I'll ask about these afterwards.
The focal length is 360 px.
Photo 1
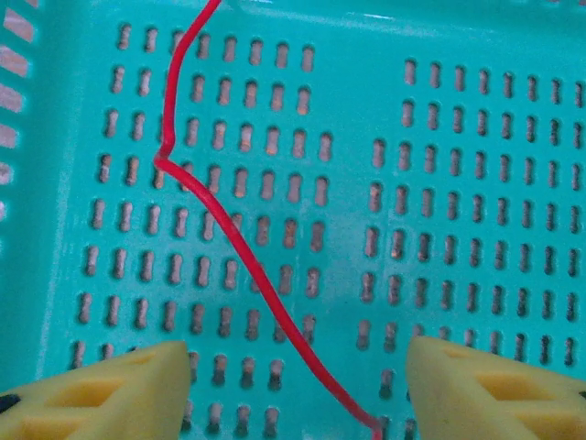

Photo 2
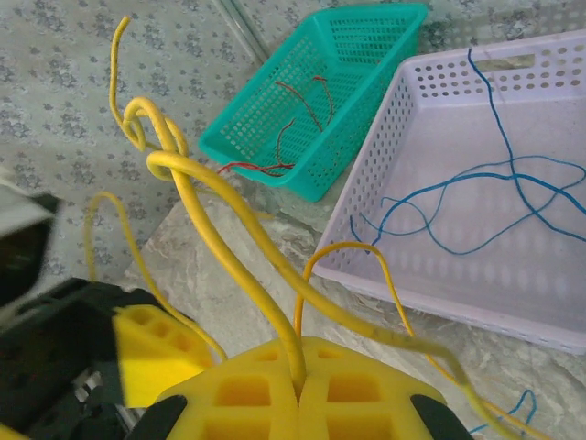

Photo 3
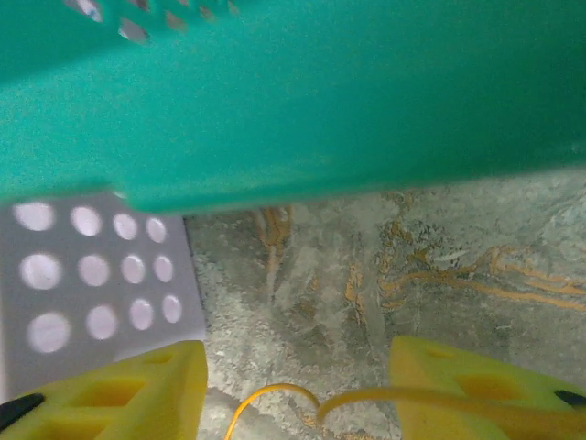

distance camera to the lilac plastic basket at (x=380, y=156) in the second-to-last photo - 18.8 inches
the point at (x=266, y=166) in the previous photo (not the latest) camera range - 25.8 inches
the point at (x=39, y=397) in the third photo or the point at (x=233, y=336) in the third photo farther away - the point at (x=233, y=336) in the third photo
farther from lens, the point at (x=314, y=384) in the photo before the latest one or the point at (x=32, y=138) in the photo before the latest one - the point at (x=32, y=138) in the photo before the latest one
